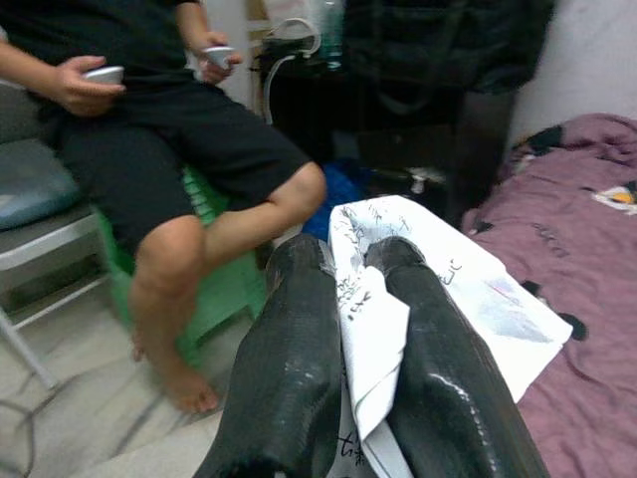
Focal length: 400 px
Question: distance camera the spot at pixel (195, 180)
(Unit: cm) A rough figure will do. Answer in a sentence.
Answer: The spot at pixel (195, 180) sits 99 cm from the camera.

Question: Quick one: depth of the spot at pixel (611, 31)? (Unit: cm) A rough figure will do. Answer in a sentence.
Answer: In this image, the depth of the spot at pixel (611, 31) is roughly 100 cm.

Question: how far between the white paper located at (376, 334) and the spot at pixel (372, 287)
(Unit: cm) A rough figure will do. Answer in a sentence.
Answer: The actual distance between the white paper located at (376, 334) and the spot at pixel (372, 287) is close to 1 cm.

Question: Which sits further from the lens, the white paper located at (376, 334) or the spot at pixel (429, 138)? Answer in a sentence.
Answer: Of the two, the spot at pixel (429, 138) and the white paper located at (376, 334), the farther is the spot at pixel (429, 138).

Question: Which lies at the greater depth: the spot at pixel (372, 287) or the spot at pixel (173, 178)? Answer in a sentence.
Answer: Comparing how far the spot at pixel (372, 287) and the spot at pixel (173, 178) are from the camera, the farther is the spot at pixel (173, 178).

